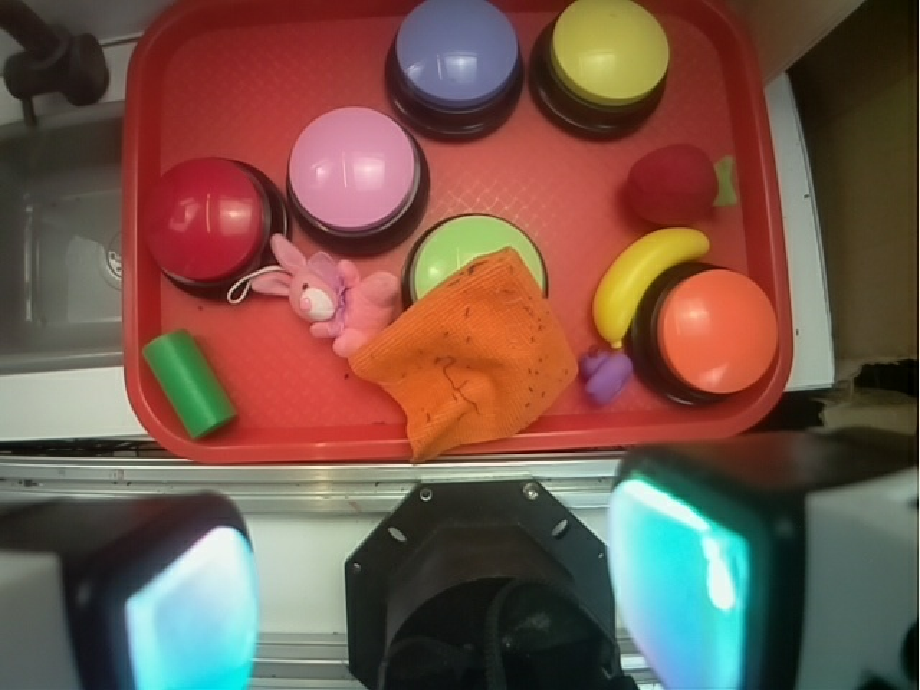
Measure the width of the red ball-like toy located at [670, 184] from the image. Measure in cm. No need to be exact. Leave out the unit. Answer: 5
Any idea how wide the larger red button located at [204, 219] is in cm? No need to be exact. Leave out the unit. Answer: 8
What is the true 3D distance from the larger red button located at [204, 219] to the green cylinder located at [190, 383] in cm? No need to be exact. Leave out the unit. Answer: 9
Find the true width of the green cylinder located at [190, 383]. Measure in cm. No need to be exact. Leave out the unit. Answer: 3
Set the gripper width for the pink button located at [354, 170]: how wide is it in cm? No need to be exact. Leave out the unit. Answer: 7
How much is the width of the orange cloth located at [475, 352] in cm? No need to be exact. Leave out the unit. Answer: 10
Next: the red tray located at [288, 410] or the orange cloth located at [475, 352], which is closer to the camera? Answer: orange cloth
